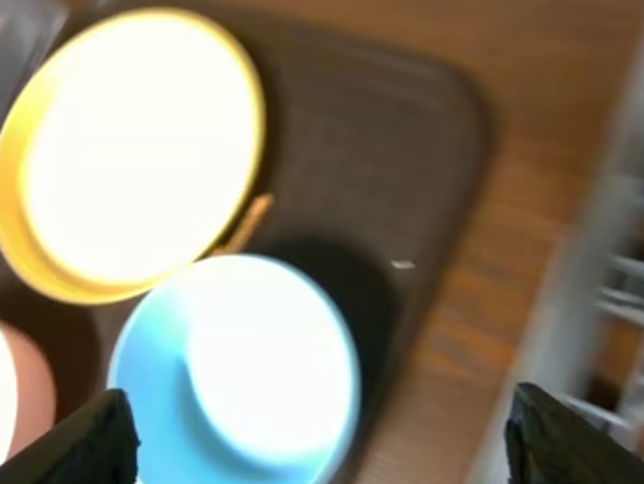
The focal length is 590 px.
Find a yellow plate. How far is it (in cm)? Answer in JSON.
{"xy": [128, 148], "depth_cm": 37.4}
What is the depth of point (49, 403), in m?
0.33
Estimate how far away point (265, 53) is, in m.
0.37
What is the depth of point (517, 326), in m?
0.28
